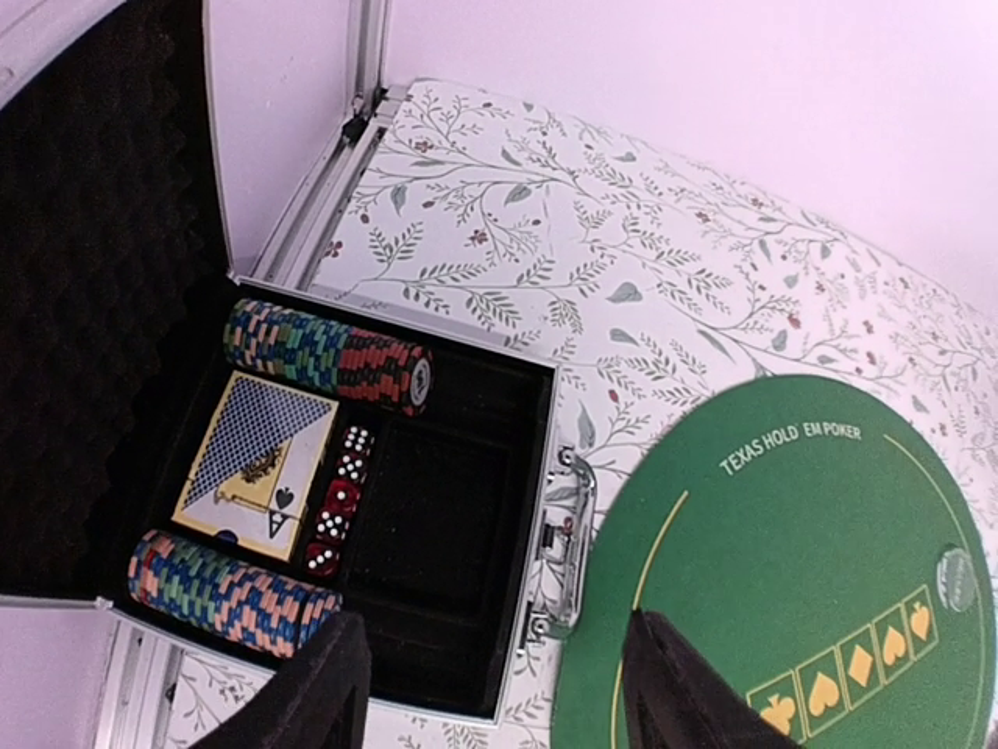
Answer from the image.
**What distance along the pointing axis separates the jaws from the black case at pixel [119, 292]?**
About 11.6 cm

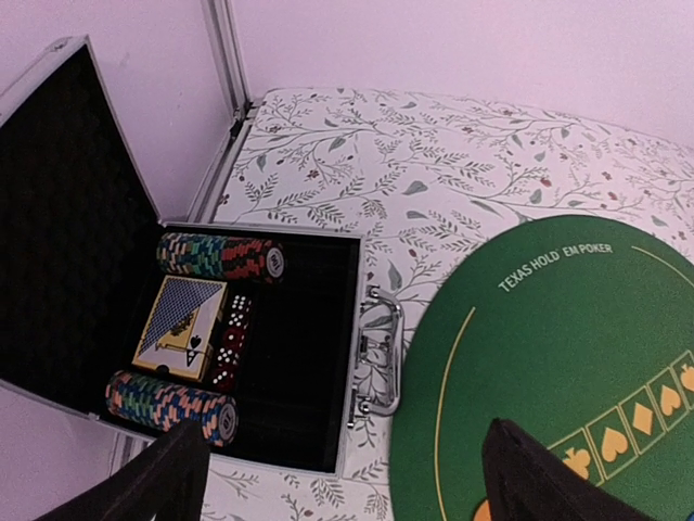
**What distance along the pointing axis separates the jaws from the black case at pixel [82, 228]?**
About 15.6 cm

